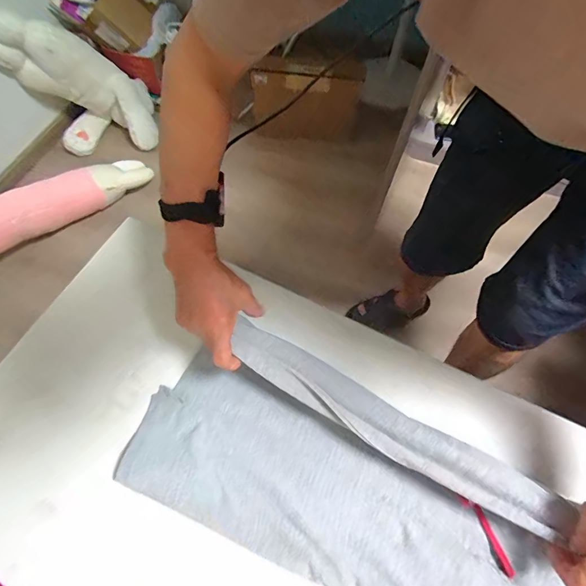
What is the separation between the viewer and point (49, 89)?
1.276 m

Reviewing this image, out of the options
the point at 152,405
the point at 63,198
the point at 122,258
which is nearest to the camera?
the point at 152,405

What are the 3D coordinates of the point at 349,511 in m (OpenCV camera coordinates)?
(0.067, 0.265, 0.482)

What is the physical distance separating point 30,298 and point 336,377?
1.113m

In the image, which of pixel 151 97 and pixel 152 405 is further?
pixel 151 97

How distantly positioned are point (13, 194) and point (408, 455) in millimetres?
1184

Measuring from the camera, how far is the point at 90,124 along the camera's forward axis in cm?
132.9

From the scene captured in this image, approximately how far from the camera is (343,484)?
1.631 ft

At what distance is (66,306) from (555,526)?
69.6 centimetres

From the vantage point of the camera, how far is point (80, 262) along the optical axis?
1224mm

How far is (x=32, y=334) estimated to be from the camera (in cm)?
56.0

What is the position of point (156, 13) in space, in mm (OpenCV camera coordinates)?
(-491, -1002, 1276)

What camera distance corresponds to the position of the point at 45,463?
1.564ft

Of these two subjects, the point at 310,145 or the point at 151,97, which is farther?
the point at 151,97

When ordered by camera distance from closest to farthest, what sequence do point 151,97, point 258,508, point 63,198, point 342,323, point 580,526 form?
point 580,526 < point 258,508 < point 342,323 < point 63,198 < point 151,97

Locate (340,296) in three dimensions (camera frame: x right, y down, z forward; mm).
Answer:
(143, 8, 1181)

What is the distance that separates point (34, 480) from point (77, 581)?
0.127 m

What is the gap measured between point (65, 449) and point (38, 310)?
0.883m

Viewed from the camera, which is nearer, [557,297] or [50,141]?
[557,297]

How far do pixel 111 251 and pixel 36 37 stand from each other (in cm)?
92.6

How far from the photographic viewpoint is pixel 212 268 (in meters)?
0.430

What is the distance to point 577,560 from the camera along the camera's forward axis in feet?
1.319

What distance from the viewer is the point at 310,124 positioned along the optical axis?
46.27 inches
